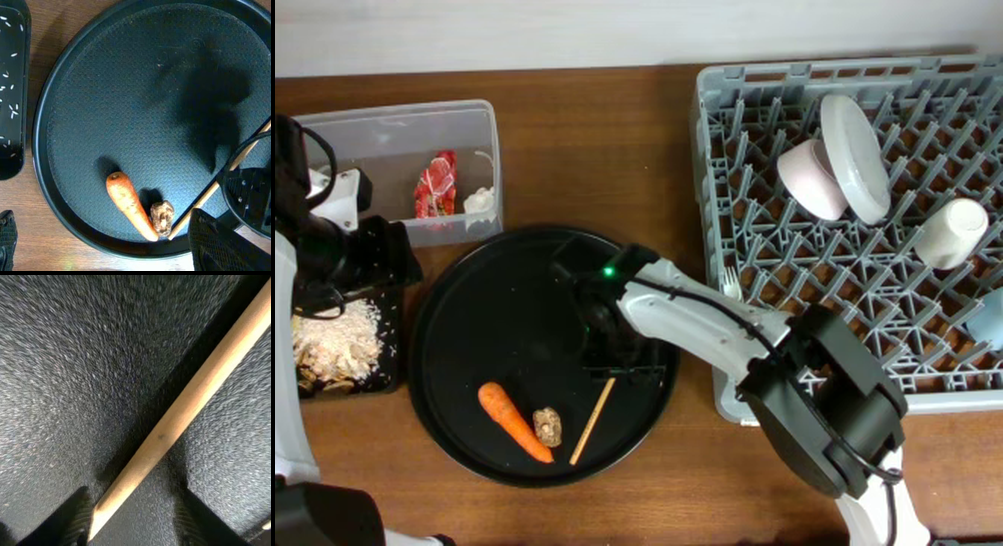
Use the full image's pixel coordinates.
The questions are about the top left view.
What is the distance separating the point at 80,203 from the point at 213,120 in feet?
0.691

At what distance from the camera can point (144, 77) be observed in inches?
11.67

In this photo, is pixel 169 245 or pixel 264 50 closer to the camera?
pixel 264 50

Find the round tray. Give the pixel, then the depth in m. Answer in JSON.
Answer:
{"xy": [111, 90], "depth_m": 0.290}

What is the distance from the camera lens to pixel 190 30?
0.295 metres

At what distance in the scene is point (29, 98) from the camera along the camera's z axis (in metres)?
0.266

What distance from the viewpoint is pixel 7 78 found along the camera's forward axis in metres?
0.251

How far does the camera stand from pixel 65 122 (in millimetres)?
285

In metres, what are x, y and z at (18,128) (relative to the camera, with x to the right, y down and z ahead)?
(-0.136, -0.008, 0.270)

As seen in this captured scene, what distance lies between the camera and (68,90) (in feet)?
0.901

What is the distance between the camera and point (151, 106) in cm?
31.0

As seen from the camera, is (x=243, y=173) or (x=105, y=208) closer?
(x=243, y=173)

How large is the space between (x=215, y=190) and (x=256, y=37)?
0.700 ft

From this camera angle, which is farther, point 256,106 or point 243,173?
point 256,106

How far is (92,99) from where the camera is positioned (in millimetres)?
286

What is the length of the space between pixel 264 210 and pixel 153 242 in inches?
6.73

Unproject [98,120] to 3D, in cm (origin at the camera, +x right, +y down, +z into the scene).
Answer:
(-4.6, -1.8, 29.6)

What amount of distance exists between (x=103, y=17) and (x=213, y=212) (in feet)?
1.040
